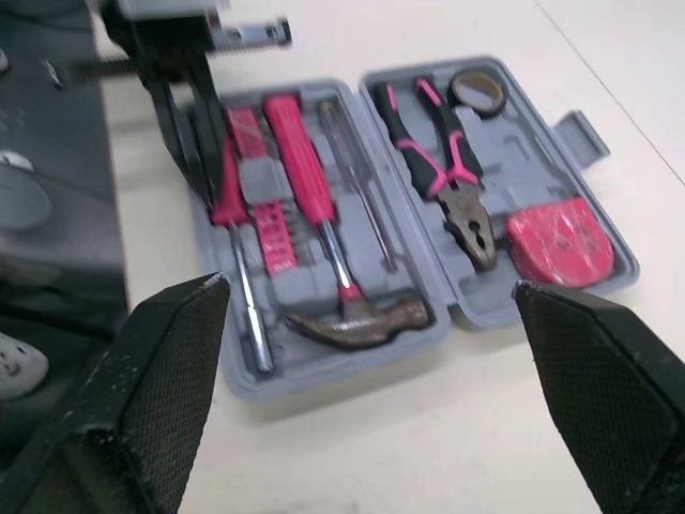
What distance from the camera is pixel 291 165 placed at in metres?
0.27

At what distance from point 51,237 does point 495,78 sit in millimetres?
379

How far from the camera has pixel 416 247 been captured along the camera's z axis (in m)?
0.24

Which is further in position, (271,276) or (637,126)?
(637,126)

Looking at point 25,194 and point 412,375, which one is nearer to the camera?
point 412,375

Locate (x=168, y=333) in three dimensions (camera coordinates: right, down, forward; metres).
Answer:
(-0.028, 0.012, 0.067)

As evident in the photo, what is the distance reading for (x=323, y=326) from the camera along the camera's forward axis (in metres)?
0.22

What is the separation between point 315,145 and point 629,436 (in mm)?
250

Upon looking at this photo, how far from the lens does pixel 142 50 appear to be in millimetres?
211

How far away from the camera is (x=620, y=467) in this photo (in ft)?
0.21

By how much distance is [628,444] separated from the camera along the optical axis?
0.06 meters

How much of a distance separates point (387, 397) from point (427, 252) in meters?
0.09

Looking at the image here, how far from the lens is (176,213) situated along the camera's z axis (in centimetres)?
26.0

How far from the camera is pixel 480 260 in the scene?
0.25 meters

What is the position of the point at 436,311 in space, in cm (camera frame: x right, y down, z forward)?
(5.0, 2.9, 22.8)

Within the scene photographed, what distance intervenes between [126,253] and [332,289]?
4.95 inches

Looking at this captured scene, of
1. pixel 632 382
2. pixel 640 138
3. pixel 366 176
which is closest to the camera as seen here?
pixel 632 382

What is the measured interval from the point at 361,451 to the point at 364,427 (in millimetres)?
11

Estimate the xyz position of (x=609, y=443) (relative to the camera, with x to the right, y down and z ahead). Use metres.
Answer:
(0.044, 0.031, 0.068)

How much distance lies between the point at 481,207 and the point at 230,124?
17.3cm

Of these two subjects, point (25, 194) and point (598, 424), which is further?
point (25, 194)

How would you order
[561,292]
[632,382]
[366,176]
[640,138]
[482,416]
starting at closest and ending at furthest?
[632,382]
[561,292]
[482,416]
[366,176]
[640,138]

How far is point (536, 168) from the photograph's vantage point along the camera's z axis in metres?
0.29
